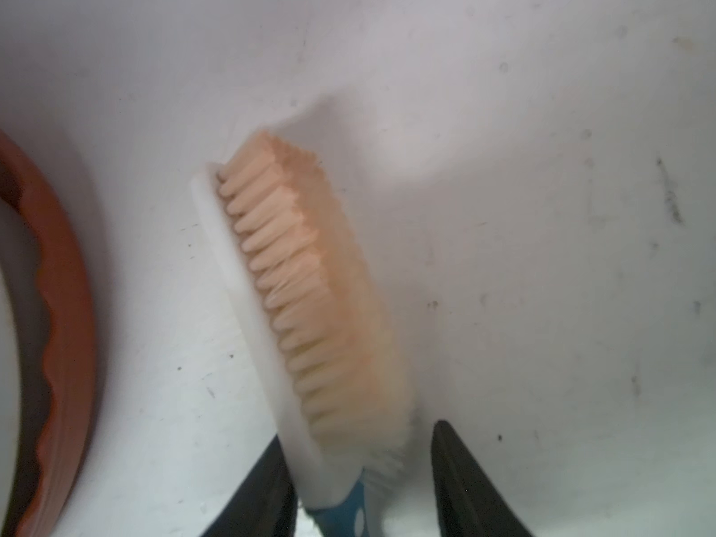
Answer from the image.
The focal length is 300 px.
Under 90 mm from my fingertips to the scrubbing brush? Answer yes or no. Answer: Yes.
